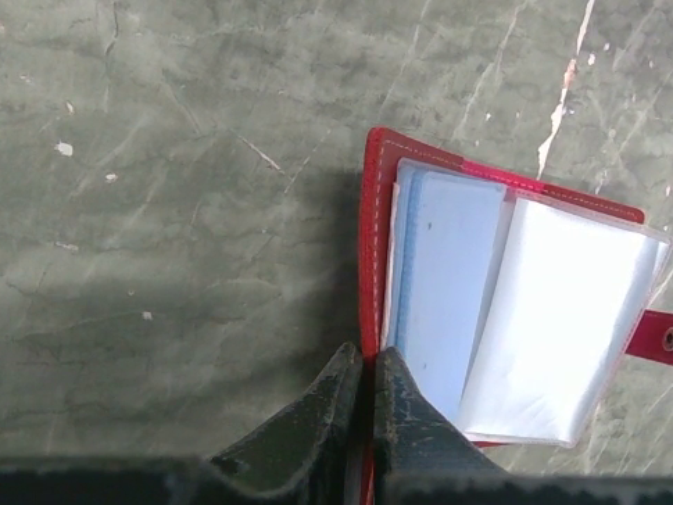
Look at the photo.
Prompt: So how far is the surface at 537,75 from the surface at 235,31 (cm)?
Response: ~10.6 centimeters.

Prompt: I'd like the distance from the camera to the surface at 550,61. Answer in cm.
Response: ~20.4 centimeters.

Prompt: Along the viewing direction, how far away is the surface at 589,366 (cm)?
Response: ~18.6 centimeters.

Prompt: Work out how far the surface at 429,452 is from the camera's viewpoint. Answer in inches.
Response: ~3.2 inches.

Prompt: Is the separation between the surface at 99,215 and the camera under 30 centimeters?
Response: Yes.

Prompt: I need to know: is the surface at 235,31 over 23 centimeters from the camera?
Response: No.

